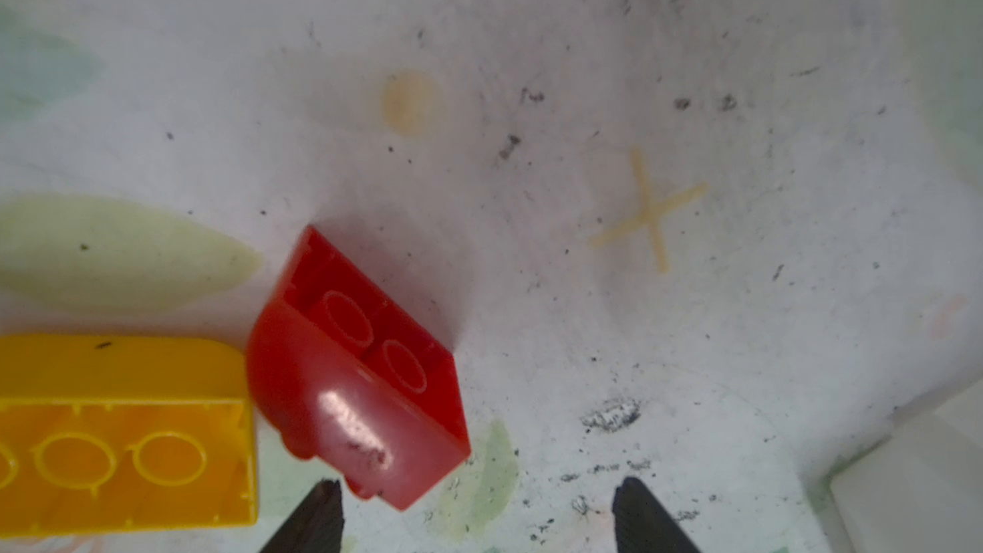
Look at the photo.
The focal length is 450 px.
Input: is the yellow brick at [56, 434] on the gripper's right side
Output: no
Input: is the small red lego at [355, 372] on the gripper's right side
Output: no
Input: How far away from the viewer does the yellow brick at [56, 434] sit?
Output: 83 mm
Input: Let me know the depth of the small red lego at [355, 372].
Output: 77 mm
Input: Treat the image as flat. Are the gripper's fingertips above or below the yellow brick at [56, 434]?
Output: below
